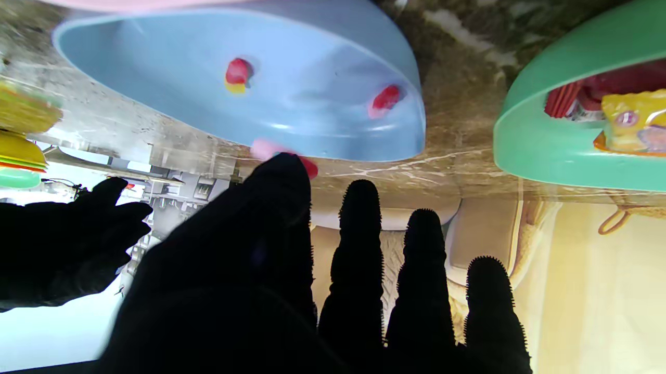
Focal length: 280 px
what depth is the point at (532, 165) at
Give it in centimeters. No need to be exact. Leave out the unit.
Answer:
14
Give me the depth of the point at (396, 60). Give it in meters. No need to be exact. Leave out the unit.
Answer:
0.09
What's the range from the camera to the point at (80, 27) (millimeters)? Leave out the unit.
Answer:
91
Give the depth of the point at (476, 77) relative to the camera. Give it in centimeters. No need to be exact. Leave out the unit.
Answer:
12
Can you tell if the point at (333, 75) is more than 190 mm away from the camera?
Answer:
no
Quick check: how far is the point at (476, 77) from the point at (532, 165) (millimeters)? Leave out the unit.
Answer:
60
